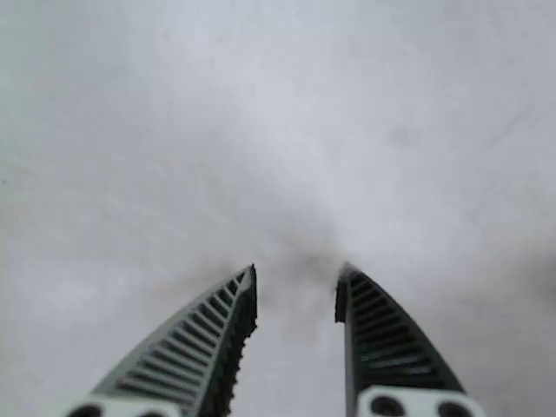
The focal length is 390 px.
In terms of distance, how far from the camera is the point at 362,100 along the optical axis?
10.2 cm

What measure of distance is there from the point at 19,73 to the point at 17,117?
11mm

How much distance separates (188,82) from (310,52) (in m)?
0.032

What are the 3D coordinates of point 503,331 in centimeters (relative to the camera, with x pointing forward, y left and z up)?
(11.7, -6.9, -3.8)

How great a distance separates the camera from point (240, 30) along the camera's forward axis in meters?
0.098

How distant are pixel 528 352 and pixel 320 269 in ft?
0.221

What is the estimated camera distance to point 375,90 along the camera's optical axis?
0.101m

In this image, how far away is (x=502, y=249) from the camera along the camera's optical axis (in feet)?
0.364

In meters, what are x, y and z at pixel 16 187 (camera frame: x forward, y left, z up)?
(0.108, 0.068, 0.004)

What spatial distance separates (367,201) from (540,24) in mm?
61

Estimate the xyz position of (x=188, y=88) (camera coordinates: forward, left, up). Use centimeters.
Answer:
(10.1, 2.0, 2.9)

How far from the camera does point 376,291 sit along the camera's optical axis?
0.352 ft

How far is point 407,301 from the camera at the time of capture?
0.117m

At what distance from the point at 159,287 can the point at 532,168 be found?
4.21 inches

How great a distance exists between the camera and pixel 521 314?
4.54 inches

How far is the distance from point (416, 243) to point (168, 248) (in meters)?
0.069

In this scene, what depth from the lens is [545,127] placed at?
0.337 ft

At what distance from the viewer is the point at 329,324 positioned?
11.5 centimetres
